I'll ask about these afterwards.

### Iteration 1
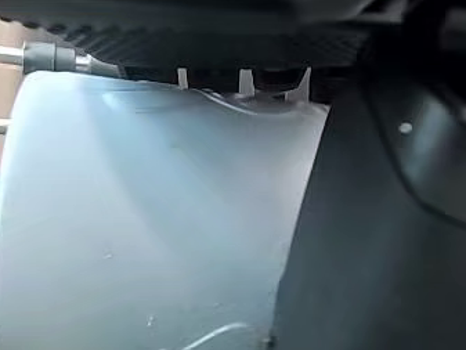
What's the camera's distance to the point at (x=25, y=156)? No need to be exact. 3 inches
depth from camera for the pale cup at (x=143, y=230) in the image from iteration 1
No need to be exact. 3 inches
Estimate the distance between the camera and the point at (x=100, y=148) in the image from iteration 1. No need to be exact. 3 inches

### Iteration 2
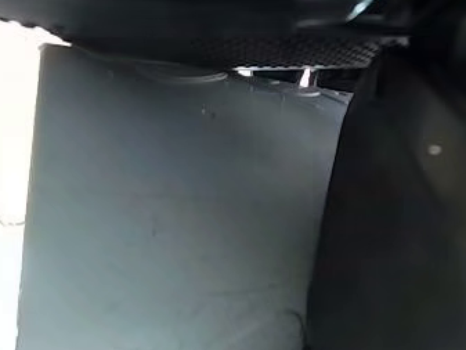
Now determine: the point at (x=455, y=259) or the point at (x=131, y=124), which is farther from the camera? the point at (x=131, y=124)
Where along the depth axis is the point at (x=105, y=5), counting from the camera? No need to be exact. 2 inches
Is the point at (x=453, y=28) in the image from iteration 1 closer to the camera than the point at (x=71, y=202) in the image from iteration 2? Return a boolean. true
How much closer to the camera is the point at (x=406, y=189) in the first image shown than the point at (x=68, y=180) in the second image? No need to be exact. 1 inch

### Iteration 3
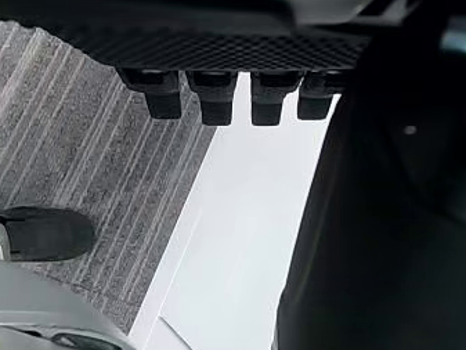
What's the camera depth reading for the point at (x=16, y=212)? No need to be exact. 22 inches

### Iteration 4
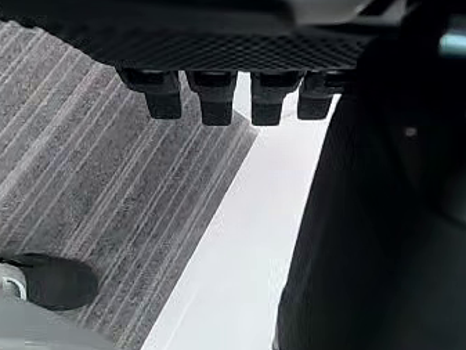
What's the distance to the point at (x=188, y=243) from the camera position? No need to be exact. 27 inches
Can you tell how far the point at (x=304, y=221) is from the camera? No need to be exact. 3 inches

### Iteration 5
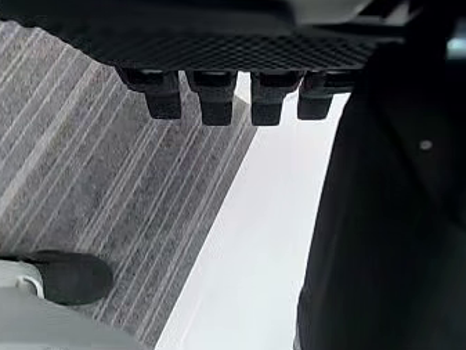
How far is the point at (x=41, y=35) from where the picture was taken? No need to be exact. 25 inches
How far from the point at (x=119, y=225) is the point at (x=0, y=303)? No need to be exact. 16 inches
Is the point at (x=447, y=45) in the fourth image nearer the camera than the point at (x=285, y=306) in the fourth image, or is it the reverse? the point at (x=447, y=45) in the fourth image
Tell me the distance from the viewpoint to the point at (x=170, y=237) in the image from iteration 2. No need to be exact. 3 inches
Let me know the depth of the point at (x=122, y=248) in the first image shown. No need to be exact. 3 inches
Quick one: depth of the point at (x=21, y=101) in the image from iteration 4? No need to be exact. 24 inches
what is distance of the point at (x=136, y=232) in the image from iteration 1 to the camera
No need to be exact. 3 inches
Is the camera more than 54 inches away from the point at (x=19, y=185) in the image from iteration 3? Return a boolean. false
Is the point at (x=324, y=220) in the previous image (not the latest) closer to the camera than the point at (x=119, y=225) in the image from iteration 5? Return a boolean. true
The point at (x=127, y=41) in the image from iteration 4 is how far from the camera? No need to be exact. 3 inches
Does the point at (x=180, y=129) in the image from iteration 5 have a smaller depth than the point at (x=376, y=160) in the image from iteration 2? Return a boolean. false
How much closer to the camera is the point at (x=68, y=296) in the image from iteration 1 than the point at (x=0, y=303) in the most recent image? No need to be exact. 6 inches
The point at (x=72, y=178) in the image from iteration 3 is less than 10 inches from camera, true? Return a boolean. false
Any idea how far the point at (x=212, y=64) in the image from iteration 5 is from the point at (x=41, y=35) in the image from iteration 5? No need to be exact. 25 inches
